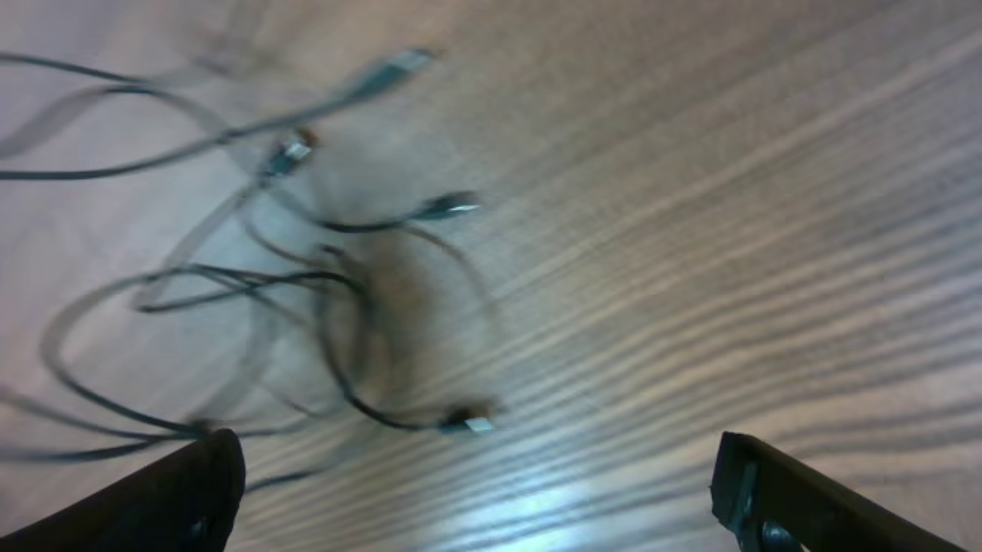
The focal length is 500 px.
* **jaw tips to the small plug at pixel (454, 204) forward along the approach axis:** 17.0 cm
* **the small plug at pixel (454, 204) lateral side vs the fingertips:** left
